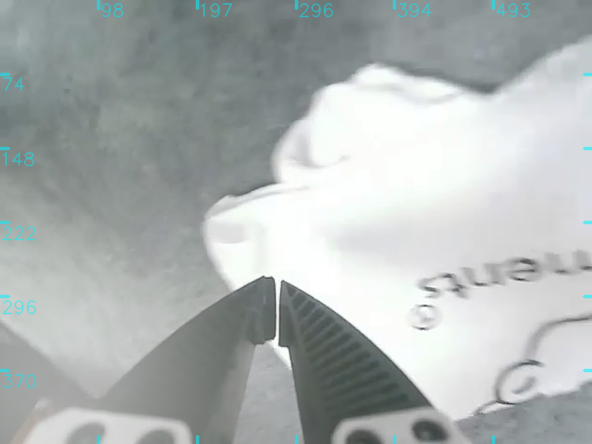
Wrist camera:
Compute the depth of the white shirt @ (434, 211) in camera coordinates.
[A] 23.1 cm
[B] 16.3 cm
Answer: B
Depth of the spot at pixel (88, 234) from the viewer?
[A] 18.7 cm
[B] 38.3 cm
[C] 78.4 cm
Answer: A
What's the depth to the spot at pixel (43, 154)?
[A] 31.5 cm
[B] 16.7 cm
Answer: B
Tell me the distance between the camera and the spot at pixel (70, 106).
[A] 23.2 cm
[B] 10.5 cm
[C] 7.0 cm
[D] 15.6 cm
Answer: D
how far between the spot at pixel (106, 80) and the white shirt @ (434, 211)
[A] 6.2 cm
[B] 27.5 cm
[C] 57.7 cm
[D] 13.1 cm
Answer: D
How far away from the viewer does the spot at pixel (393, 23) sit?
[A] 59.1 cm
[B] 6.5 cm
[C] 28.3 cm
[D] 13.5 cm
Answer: D
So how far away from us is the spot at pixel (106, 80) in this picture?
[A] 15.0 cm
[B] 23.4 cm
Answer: A
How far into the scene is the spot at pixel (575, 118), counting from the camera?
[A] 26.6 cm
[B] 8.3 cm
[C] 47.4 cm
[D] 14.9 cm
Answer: D
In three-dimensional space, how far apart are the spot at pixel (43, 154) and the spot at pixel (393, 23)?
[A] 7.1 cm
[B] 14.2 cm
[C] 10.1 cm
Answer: B
